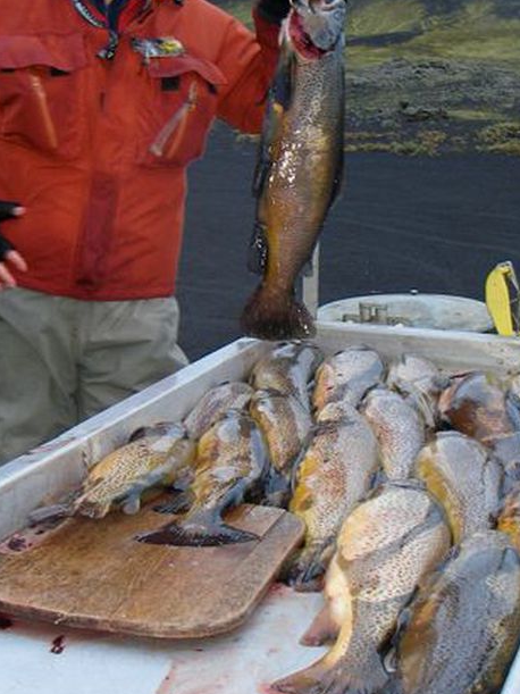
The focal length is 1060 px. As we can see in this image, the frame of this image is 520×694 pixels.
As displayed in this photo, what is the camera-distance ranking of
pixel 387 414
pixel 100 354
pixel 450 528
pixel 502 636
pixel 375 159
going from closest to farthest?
pixel 502 636 → pixel 450 528 → pixel 387 414 → pixel 100 354 → pixel 375 159

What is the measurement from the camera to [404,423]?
337 centimetres

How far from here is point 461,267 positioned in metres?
11.5

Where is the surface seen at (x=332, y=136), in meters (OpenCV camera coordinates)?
(0.22, -0.63, 3.15)

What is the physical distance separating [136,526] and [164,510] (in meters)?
0.12

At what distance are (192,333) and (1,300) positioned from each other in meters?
5.11

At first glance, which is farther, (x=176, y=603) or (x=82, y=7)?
(x=82, y=7)

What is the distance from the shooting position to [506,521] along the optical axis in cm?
279

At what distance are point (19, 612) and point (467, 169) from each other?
16018mm

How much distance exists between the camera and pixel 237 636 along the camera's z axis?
239 cm

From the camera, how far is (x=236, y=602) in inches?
93.1

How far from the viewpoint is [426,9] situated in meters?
38.4

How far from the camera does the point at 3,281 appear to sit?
11.5 feet

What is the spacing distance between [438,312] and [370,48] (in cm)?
3012

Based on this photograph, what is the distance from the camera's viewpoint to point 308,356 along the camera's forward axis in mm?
4108

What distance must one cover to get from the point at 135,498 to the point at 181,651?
2.05 ft

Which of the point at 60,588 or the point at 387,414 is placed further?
the point at 387,414

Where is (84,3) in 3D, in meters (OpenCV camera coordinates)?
(-0.65, -1.26, 3.86)

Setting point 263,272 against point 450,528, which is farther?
point 263,272

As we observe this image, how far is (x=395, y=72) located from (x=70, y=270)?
2437 centimetres

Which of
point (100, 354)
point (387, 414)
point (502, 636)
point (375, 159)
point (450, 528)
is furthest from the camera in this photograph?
point (375, 159)

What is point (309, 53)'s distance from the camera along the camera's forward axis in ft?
9.81

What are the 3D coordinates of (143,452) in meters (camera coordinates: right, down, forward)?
(-0.33, 0.30, 3.02)
